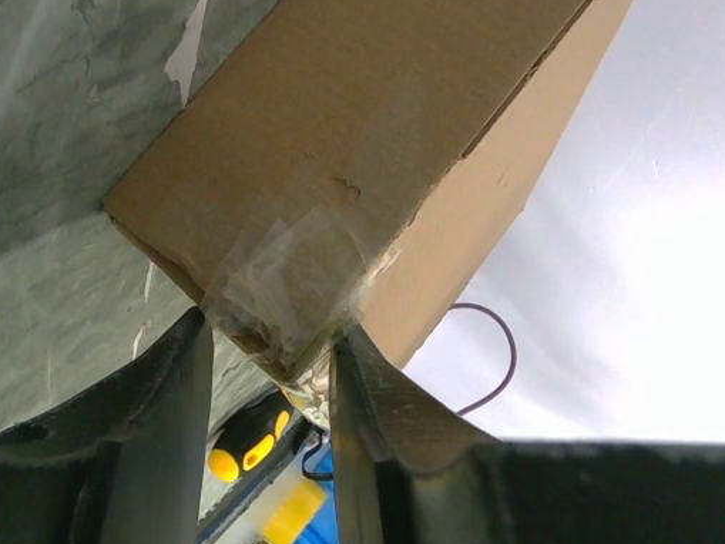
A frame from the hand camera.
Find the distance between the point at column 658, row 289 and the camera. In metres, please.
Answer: 0.785 m
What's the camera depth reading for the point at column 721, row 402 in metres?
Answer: 0.811 m
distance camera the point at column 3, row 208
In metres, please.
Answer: 0.117 m
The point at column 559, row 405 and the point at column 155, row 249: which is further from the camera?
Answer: the point at column 559, row 405
